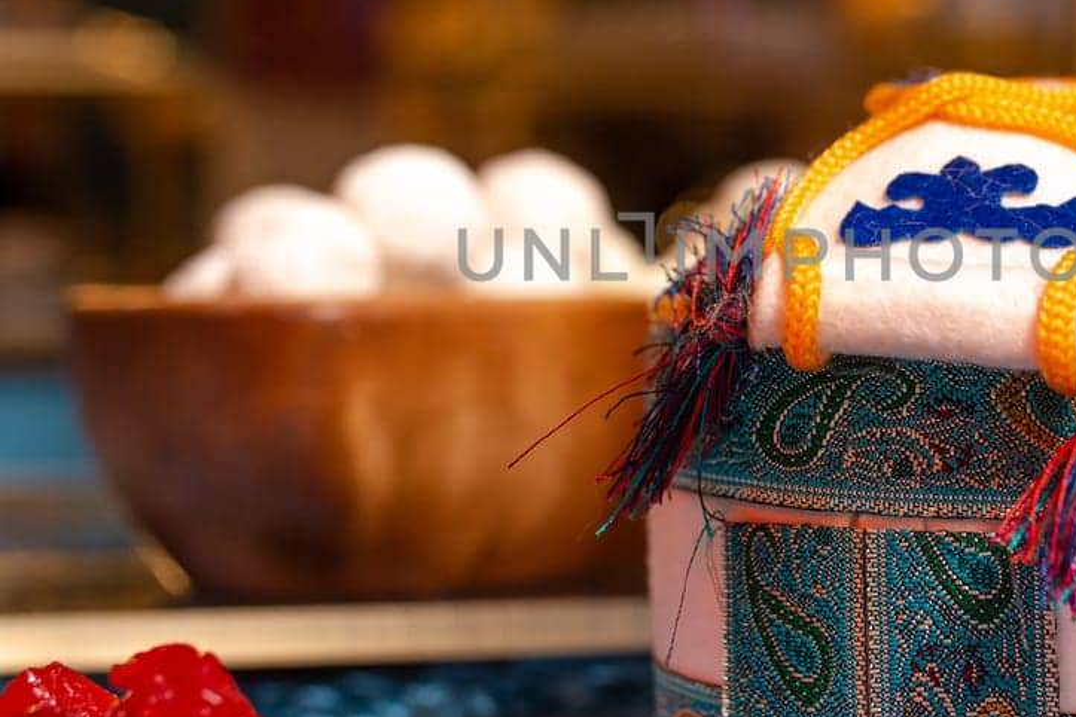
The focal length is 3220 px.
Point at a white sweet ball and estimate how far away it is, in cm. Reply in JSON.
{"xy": [308, 255], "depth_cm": 80.1}
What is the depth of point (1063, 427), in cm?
59.6
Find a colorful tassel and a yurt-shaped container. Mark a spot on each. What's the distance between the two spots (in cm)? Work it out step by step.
Colorful tassel: pixel (694, 357), depth: about 62.3 cm
Yurt-shaped container: pixel (996, 516), depth: about 59.6 cm
Difference across the image: about 6.4 cm
Depth difference = 62.3 - 59.6 = 2.7 cm
Straight-line distance = sqrt(difference across the image^2 + depth difference^2) = sqrt(6.4^2 + 2.7^2) = 6.9 cm
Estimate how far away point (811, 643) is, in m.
0.608
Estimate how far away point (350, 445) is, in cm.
80.0
